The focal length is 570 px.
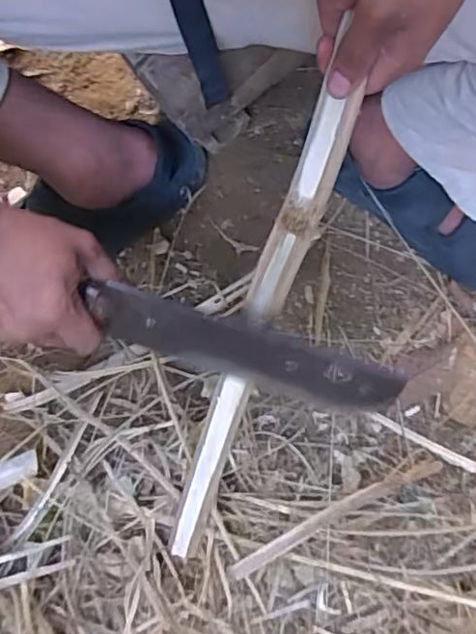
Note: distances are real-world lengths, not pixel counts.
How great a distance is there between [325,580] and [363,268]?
0.921 feet

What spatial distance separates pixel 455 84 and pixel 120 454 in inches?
16.79

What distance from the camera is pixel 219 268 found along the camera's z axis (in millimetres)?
604

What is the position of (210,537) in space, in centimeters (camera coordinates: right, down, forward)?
(-1.9, 18.4, 53.6)

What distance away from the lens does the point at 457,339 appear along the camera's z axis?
54.6cm

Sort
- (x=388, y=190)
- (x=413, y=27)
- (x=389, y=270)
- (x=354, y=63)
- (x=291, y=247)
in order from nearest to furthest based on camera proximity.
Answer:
(x=413, y=27), (x=354, y=63), (x=291, y=247), (x=388, y=190), (x=389, y=270)

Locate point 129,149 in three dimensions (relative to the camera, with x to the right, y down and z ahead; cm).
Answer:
(-10.3, -16.6, 55.5)

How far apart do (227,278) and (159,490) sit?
206mm

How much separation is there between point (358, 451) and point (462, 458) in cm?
9.5

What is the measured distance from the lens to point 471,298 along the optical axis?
0.564 metres

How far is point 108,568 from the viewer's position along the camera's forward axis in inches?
21.34

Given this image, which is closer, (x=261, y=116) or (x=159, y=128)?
(x=159, y=128)

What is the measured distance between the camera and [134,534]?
54.2cm

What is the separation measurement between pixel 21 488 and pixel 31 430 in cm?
5.2

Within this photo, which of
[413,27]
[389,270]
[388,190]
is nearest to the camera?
[413,27]

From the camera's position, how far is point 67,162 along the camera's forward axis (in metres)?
0.512

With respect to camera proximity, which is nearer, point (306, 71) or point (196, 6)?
point (196, 6)

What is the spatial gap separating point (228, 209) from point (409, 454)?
0.305 metres

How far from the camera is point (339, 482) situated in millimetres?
539

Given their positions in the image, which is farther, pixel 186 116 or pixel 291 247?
pixel 186 116

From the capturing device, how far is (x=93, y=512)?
0.540 metres

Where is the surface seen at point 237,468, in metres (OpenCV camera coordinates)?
(0.003, 0.132, 0.549)

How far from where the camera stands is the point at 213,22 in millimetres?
414
